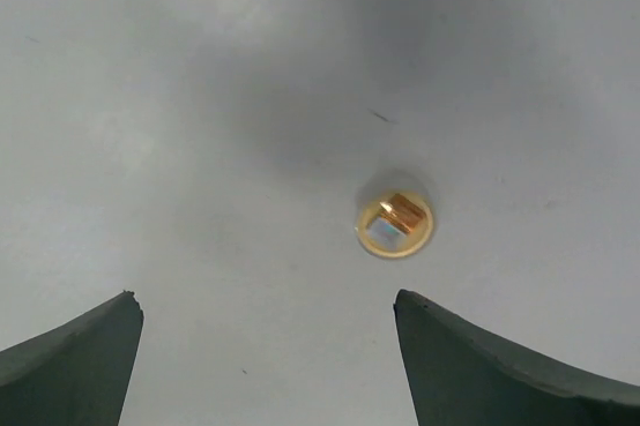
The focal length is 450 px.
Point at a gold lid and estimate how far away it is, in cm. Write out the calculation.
Pixel: (394, 226)
Edge pixels: (361, 242), (430, 207)
Span in the image = √((430 − 361)² + (242 − 207)²) = 77 px
Physical span ≈ 3.6 cm
Distance = focal length × physical span ÷ span in the image = 450 × 3.6 ÷ 77 = 21.0 cm
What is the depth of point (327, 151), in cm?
21.7
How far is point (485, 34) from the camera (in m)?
0.188
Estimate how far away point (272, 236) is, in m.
0.241
